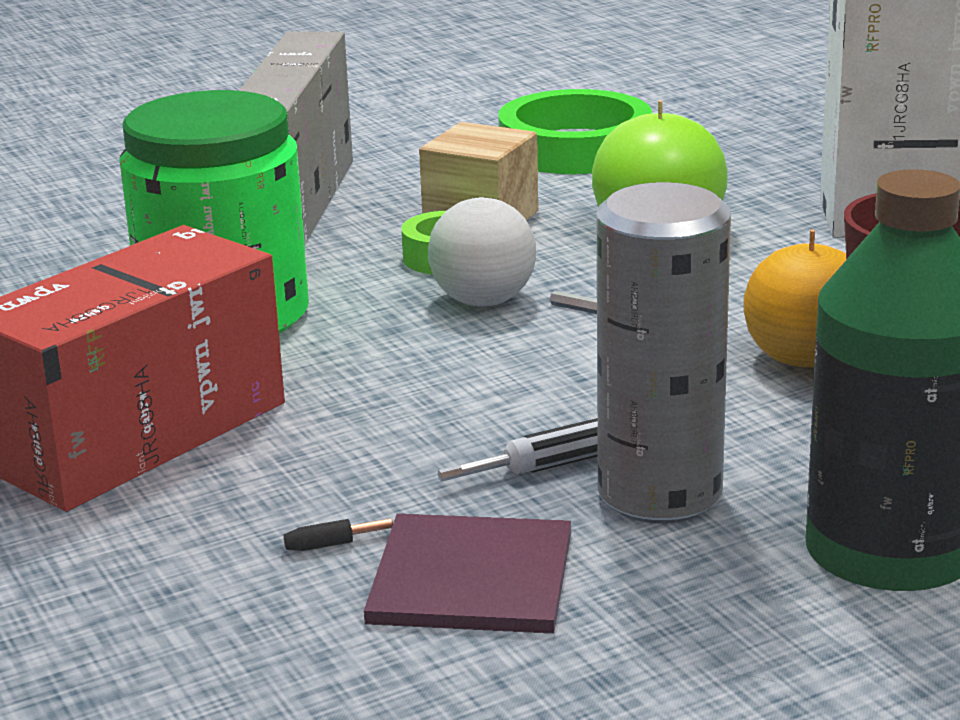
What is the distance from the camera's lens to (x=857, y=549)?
2.345 feet

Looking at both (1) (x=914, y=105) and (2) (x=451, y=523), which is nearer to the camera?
(2) (x=451, y=523)

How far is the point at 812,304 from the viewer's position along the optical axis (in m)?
0.859

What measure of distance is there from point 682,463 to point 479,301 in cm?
23.0

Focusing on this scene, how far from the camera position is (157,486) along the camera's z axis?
2.654ft

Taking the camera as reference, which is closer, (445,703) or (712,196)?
(445,703)

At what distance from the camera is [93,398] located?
78.5 centimetres

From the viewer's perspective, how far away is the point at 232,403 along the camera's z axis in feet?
2.787

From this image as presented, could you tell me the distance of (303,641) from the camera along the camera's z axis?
698 millimetres

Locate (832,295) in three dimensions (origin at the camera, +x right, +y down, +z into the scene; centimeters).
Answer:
(13.3, -2.4, 69.4)

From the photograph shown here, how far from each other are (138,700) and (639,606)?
0.193m

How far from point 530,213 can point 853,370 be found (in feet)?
1.376

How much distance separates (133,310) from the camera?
2.594 ft

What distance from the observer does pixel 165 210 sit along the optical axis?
899 millimetres

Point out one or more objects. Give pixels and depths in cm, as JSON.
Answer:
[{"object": "plug", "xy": [329, 534], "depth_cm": 75.4}]

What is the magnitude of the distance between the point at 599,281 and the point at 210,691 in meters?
0.221

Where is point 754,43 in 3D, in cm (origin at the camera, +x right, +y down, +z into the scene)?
(20.7, -23.9, 139.1)

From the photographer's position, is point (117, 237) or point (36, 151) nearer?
point (117, 237)
